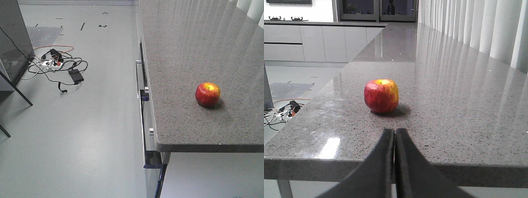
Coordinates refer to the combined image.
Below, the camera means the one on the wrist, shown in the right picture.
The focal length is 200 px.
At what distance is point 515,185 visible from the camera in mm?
287

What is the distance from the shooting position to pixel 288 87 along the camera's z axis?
9.822 feet

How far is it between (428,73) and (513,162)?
1.486 ft

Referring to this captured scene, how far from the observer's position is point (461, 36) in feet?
5.012

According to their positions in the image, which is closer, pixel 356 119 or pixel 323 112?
pixel 356 119

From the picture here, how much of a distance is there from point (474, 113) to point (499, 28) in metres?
0.672

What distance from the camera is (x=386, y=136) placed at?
10.8 cm

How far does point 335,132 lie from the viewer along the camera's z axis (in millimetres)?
354

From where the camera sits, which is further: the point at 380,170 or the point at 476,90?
the point at 476,90

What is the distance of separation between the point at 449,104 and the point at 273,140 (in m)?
0.355

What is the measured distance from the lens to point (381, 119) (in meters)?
0.399

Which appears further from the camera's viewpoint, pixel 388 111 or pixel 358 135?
pixel 388 111

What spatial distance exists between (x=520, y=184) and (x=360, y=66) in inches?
25.07

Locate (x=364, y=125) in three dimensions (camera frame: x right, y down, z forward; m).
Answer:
(-0.058, 0.061, 0.378)

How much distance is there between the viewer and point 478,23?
3.942 feet

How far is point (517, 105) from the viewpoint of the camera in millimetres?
472

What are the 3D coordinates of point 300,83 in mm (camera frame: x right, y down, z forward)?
(-1469, -140, 3151)

